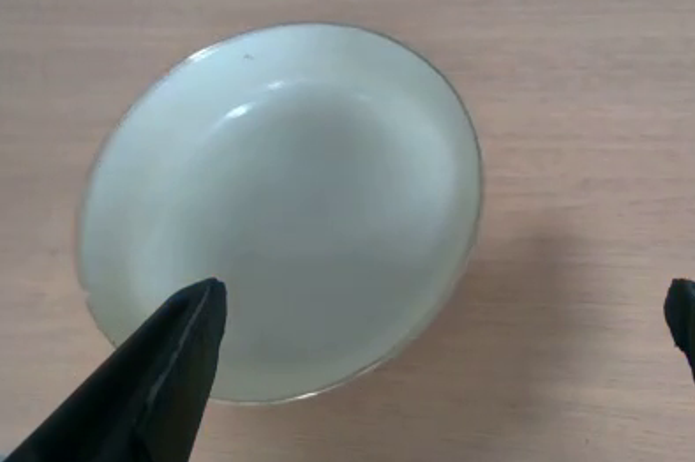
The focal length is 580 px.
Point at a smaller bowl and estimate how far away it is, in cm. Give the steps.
Pixel: (286, 184)
Endpoints: (121, 121), (446, 295)
Size in the image = sqrt((446 - 121)^2 + (295 - 121)^2) = 369 px
True size: about 12.8 cm
Depth = focal length * true size / size in the image = 580 * 12.8 / 369 = 20.1 cm
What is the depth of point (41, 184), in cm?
23.5
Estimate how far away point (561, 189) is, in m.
0.207
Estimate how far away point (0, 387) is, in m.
0.203
